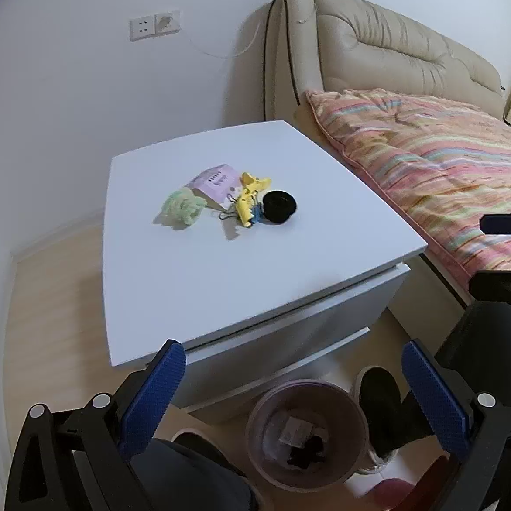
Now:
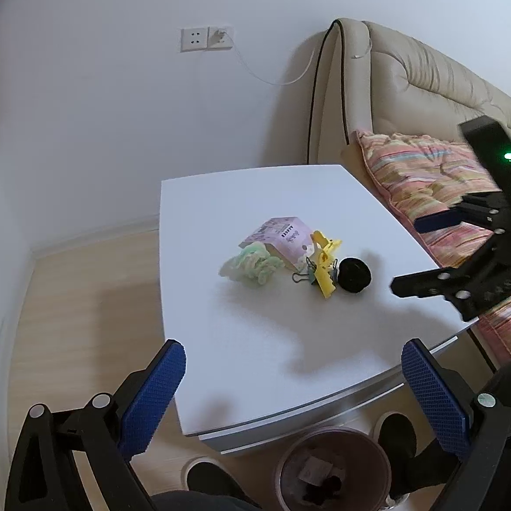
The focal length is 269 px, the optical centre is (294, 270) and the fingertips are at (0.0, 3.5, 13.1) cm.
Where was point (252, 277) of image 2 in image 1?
[179, 219]
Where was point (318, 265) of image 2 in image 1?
[239, 199]
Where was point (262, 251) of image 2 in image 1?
[186, 193]
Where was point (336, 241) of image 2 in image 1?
[263, 180]
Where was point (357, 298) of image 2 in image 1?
[282, 228]
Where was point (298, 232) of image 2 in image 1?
[226, 176]
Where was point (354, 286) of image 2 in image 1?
[278, 216]
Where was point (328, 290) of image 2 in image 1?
[246, 218]
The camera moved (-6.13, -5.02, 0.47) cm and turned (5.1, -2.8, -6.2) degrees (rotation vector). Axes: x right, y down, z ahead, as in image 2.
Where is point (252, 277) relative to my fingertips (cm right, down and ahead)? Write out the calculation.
Same point in image 1: (179, 219)
Lens distortion: too large to triangulate
Estimated depth ~ 27.4 cm
Right of the camera = (x - centre x) * depth / focal length = (252 - 294) * 27.4 / 269 = -4.3 cm
Down from the camera = (y - centre y) * depth / focal length = (277 - 270) * 27.4 / 269 = 0.7 cm
Offset = (right, down, depth) - fingertips = (-4.3, 0.7, 27.4) - (0.0, 3.5, 13.1) = (-4.3, -2.8, 14.3) cm
Between the fingers? no
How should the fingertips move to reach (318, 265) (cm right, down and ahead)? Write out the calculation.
Same point in image 1: (239, 199)
Lens distortion: small
With the camera's turn undone = (239, 199) rotated by (-5.1, 2.8, 6.2) degrees = (260, 220)
Shift in x = 260 - 318 = -58 px
Pixels from centre = 260 - 294 = -34 px
Depth = (focal length * move right - pixels from centre * move ahead) / shift = (269 * (-6.13) - (-34) * 0.47) / (-58) = (-1648.97 - (-15.98)) / (-58) = -1632.99 / (-58) = 28.2 cm
Right of the camera = (x - centre x) * depth / focal length = (318 - 294) * 28.2 / 269 = 2.5 cm
Down from the camera = (y - centre y) * depth / focal length = (265 - 270) * 28.2 / 269 = -0.5 cm
Offset = (right, down, depth) - fingertips = (2.5, -0.5, 28.2) - (0.0, 3.5, 13.1) = (2.5, -4.0, 15.1) cm
Between the fingers? no
